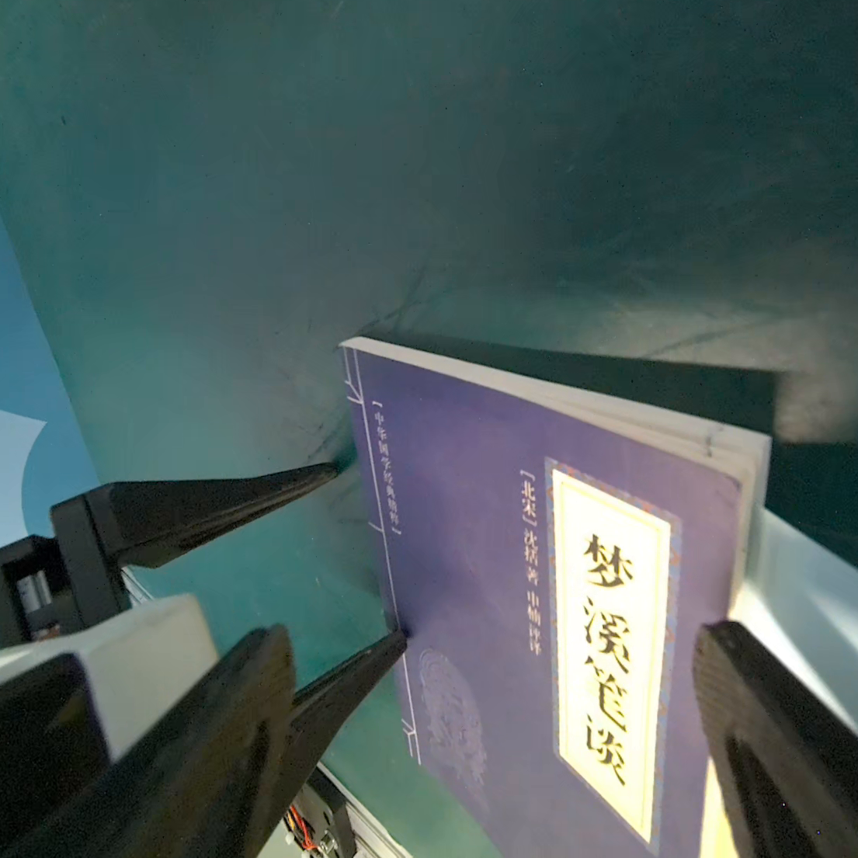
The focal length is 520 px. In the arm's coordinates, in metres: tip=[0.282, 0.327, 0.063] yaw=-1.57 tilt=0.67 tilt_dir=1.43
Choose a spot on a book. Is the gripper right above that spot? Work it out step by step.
Book: at (561, 510)
Spot straight below the gripper: (590, 547)
Gap right in the image: about -0.009 m
Gap up in the image: about 0.006 m
Image right, in the arm's axes = (cos(yaw), sin(yaw)) = (cos(-1.57), sin(-1.57)) = (0.001, -1.000)
Image up, in the arm's axes = (-sin(yaw), cos(yaw)) = (1.000, 0.001)
Move = gap right * image right + gap up * image up = -0.009 * (0.001, -1.000) + 0.006 * (1.000, 0.001) = (0.006, 0.009) m
New position = tip + move = (0.282, 0.327) + (0.006, 0.009) = (0.288, 0.336) m
Length of the move = sqrt(0.006^2 + 0.009^2) = 0.011 m
Lined up (within 0.02 m)? 0.011 < 0.02, so yes
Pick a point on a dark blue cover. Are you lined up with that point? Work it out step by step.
Dark blue cover: at (463, 439)
Spot straight below the gripper: (590, 547)
Gap right in the image: about -0.042 m
Gap up in the image: about 0.013 m
Image right, in the arm's axes = (cos(yaw), sin(yaw)) = (cos(-1.57), sin(-1.57)) = (0.001, -1.000)
Image up, in the arm's axes = (-sin(yaw), cos(yaw)) = (1.000, 0.001)
Move = gap right * image right + gap up * image up = -0.042 * (0.001, -1.000) + 0.013 * (1.000, 0.001) = (0.013, 0.042) m
New position = tip + move = (0.282, 0.327) + (0.013, 0.042) = (0.295, 0.369) m
Length of the move = sqrt(0.013^2 + 0.042^2) = 0.044 m
Lined up (within 0.02 m)? 0.044 >= 0.02, so no
